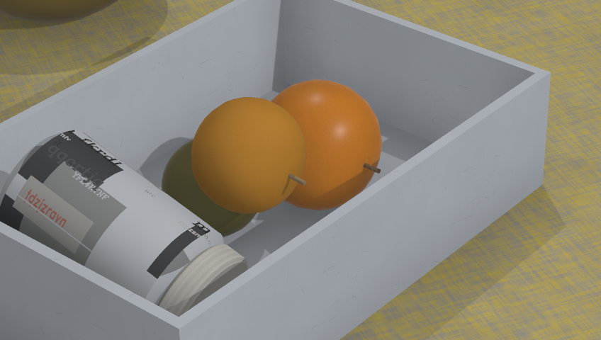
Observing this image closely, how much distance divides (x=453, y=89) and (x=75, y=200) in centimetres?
26.6

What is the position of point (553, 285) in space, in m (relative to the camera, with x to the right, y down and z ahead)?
(0.135, 0.062, 0.884)

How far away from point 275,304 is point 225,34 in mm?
262

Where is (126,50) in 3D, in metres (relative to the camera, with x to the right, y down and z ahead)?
(-0.117, -0.081, 1.117)

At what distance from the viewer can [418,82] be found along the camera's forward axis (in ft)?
3.250

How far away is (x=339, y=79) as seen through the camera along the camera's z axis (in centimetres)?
103.5

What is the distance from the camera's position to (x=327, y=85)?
0.916 m

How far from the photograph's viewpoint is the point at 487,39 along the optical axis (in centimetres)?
112.1

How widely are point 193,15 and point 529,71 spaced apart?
311mm

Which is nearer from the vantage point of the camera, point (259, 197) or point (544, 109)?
point (259, 197)

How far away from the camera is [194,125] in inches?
39.84

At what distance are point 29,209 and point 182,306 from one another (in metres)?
0.095

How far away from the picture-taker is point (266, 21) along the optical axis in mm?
1032

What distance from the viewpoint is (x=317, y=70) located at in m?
1.045

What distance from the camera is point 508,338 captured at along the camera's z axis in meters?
0.847

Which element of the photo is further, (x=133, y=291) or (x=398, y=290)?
(x=398, y=290)

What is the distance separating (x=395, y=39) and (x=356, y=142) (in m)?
0.108

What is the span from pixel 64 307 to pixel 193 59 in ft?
0.791

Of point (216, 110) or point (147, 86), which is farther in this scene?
point (147, 86)

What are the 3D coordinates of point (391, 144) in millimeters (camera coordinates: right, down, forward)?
(55, -16, 1003)

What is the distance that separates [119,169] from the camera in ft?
2.719

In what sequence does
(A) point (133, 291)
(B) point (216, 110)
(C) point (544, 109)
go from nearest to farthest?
(A) point (133, 291) → (B) point (216, 110) → (C) point (544, 109)

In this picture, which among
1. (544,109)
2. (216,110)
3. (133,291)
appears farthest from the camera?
(544,109)
